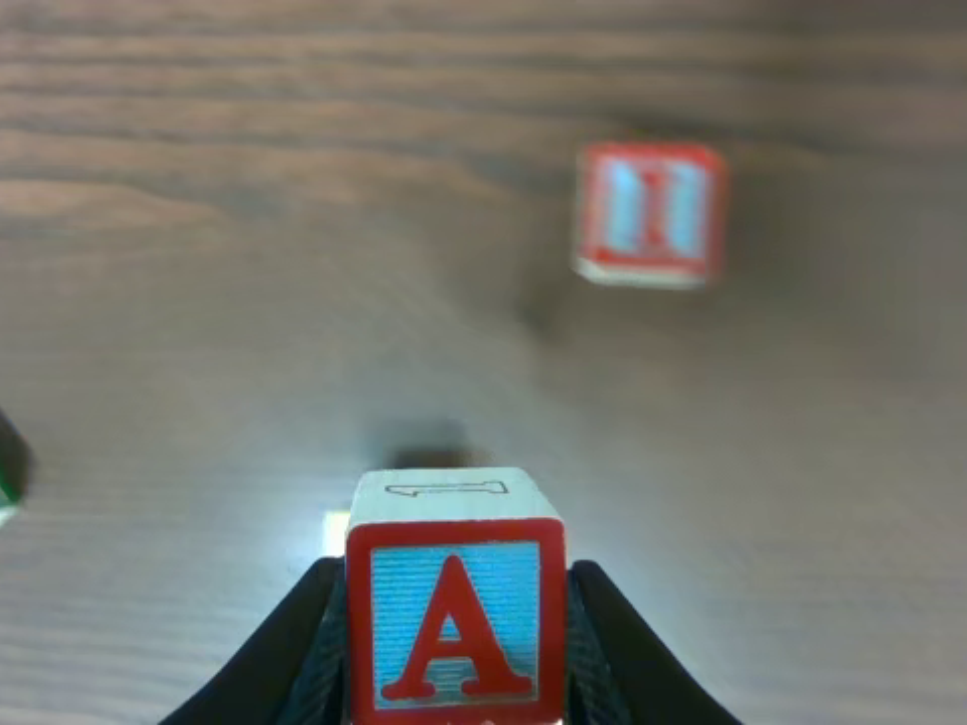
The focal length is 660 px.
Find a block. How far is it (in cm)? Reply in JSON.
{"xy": [454, 544], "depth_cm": 8.4}
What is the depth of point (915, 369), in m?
0.18
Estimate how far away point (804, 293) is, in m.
0.18
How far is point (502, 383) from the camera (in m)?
0.19
